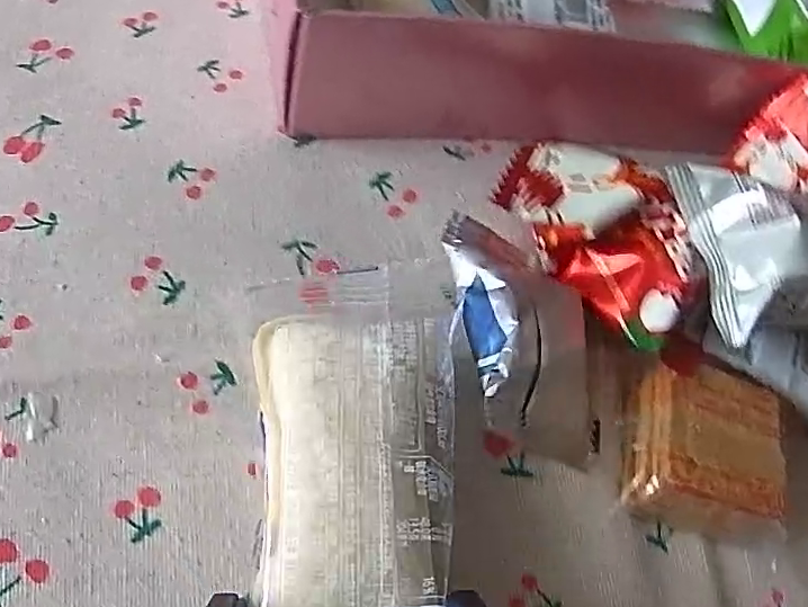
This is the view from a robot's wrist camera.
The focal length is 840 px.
What's the biggest dimension of the silver packet near (521,327)? Answer in centimeters.
5.2 centimetres.

I need to know which of the red wrapper near (784,149) and the silver packet near (521,327) is farther from the camera.
The red wrapper.

Could you estimate how far the pink box is from the camera? Answer in centimeters.
20.1 centimetres.

